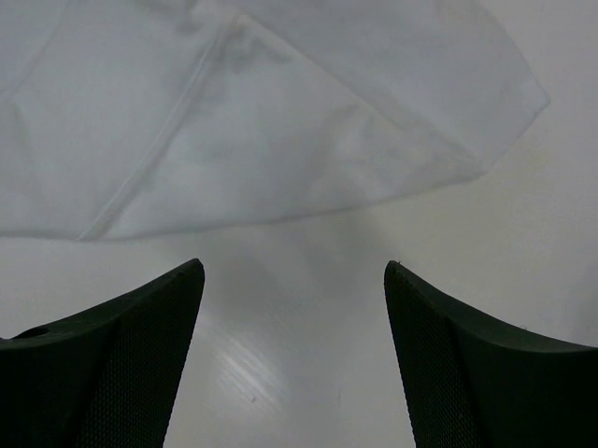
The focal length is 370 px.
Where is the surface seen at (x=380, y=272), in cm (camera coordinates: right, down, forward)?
(5.7, 3.9, 28.4)

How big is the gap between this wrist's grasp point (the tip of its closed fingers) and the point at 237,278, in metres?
0.120

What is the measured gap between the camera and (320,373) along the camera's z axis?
29.7 cm

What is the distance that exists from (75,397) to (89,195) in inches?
7.36

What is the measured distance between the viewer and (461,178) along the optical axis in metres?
0.277

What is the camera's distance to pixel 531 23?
0.256m

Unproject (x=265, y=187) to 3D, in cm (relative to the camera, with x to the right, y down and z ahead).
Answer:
(-2.8, -2.3, 24.6)

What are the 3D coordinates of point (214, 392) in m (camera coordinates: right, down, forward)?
(-0.072, 0.132, 0.281)

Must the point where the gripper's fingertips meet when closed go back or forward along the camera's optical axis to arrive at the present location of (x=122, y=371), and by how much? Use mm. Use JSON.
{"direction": "back", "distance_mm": 64}

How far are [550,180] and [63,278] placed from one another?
0.367 meters

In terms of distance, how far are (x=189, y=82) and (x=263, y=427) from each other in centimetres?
26.9

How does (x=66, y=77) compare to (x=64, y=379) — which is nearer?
(x=64, y=379)

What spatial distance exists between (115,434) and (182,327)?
43mm

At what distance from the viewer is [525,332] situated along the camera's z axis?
0.258 ft

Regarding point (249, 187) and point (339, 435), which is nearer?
point (249, 187)

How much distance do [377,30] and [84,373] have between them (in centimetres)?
24.2

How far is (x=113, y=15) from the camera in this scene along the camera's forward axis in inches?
7.95

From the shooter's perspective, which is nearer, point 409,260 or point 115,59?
point 115,59

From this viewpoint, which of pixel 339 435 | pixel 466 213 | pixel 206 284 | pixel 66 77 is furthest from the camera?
pixel 339 435

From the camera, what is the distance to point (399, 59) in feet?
0.796

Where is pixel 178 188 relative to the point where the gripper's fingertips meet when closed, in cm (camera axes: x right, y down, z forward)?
(-7.6, -4.0, 8.5)

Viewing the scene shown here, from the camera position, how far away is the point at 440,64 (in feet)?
0.819

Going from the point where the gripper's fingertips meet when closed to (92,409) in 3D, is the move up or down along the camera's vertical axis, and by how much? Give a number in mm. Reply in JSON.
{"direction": "down", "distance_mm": 19}

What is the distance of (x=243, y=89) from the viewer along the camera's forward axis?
0.227 metres

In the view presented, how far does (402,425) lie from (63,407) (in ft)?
1.101

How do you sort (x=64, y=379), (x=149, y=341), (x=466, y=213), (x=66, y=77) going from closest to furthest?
(x=64, y=379) → (x=149, y=341) → (x=66, y=77) → (x=466, y=213)

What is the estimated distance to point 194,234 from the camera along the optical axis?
0.245 meters
